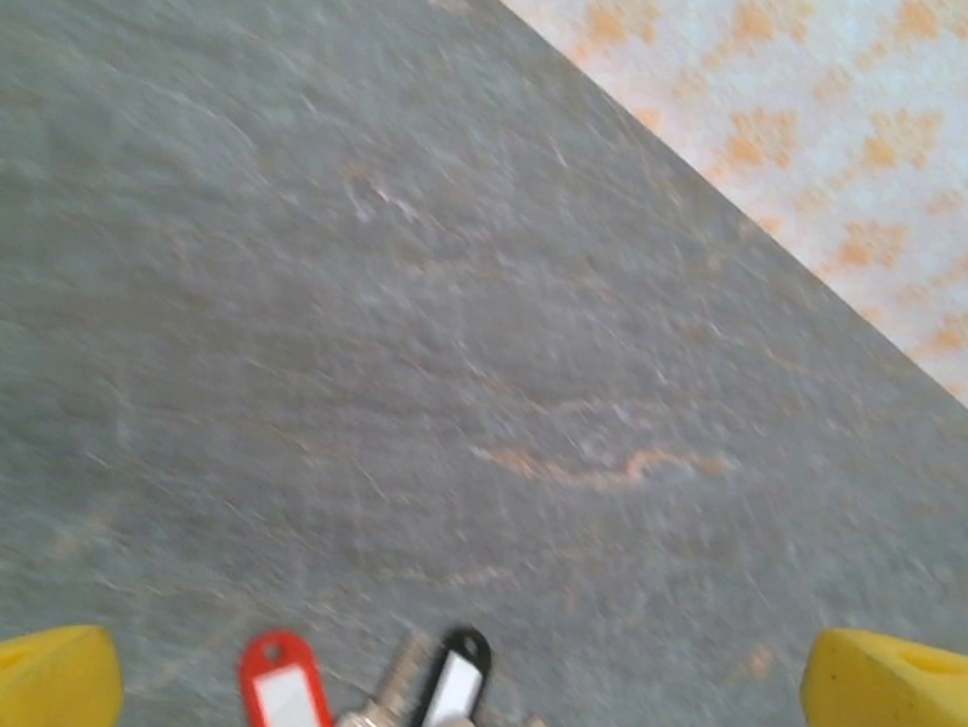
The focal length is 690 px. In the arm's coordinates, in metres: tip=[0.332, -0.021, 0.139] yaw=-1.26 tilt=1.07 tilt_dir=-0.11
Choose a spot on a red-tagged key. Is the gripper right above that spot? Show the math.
Red-tagged key: pixel (289, 713)
Spot straight below the gripper: (184, 710)
Error right in the image ≈ 0.029 m
Error up in the image ≈ 0.000 m
Image right, in the arm's axes = (cos(yaw), sin(yaw)) = (cos(-1.26), sin(-1.26)) = (0.306, -0.952)
Image up, in the arm's axes = (-sin(yaw), cos(yaw)) = (0.952, 0.306)
Move = error right × image right + error up × image up = 0.029 × (0.306, -0.952) + 0.000 × (0.952, 0.306) = (0.009, -0.028) m
Goal = tip + move = (0.332, -0.021) + (0.009, -0.028) = (0.341, -0.049) m
Length of the move = √(0.009² + (-0.028)²) = 0.029 m
Lined up (within 0.02 m)? 0.029 ≥ 0.02, so no
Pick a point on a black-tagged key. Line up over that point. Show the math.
Black-tagged key: pixel (453, 684)
Spot straight below the gripper: (184, 710)
Error right in the image ≈ 0.087 m
Error up in the image ≈ 0.011 m
Image right, in the arm's axes = (cos(yaw), sin(yaw)) = (cos(-1.26), sin(-1.26)) = (0.306, -0.952)
Image up, in the arm's axes = (-sin(yaw), cos(yaw)) = (0.952, 0.306)
Move = error right × image right + error up × image up = 0.087 × (0.306, -0.952) + 0.011 × (0.952, 0.306) = (0.037, -0.079) m
Goal = tip + move = (0.332, -0.021) + (0.037, -0.079) = (0.369, -0.100) m
Length of the move = √(0.037² + (-0.079)²) = 0.087 m
Lined up already (within 0.02 m)? 0.087 ≥ 0.02, so no
